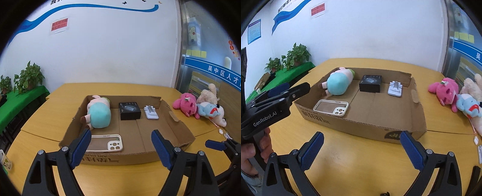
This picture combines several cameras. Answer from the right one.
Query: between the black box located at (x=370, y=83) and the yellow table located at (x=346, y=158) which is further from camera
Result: the black box
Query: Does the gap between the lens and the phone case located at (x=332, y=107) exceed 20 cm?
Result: yes
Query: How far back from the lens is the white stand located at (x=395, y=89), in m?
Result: about 0.41 m
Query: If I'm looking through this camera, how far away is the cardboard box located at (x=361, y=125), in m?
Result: about 0.23 m
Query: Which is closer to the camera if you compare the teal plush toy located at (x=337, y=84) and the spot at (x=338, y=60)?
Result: the teal plush toy located at (x=337, y=84)
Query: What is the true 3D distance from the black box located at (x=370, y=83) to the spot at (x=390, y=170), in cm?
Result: about 35 cm
